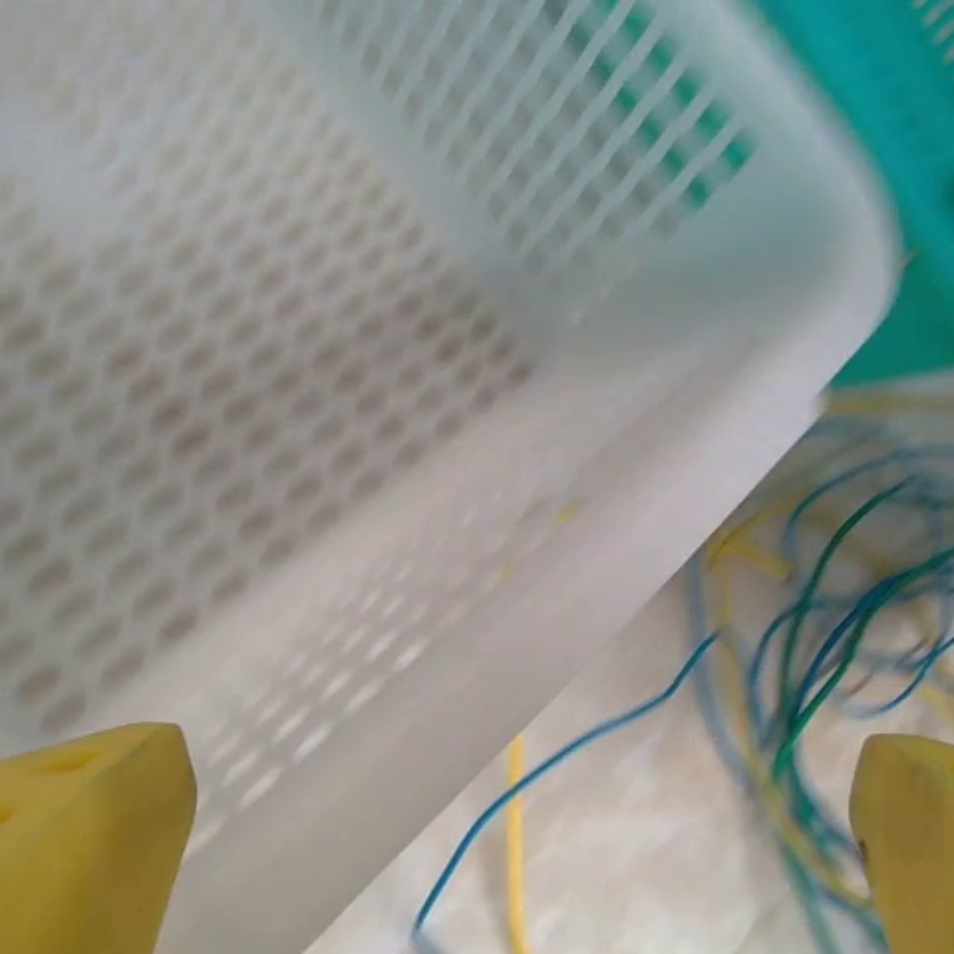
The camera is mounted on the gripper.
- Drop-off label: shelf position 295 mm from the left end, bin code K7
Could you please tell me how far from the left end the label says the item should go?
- 295 mm
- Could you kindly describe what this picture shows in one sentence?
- A white basket full of small holes sits on a pale surface beside a teal object with slots and a tangle of thin blue, green and yellow strands, with two yellow gripper tips at the lower edges.
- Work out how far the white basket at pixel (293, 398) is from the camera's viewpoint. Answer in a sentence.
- The camera sees the white basket at pixel (293, 398) at a depth of 225 millimetres.
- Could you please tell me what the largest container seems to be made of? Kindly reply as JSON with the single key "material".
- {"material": "plastic"}
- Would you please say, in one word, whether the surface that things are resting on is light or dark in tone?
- Light
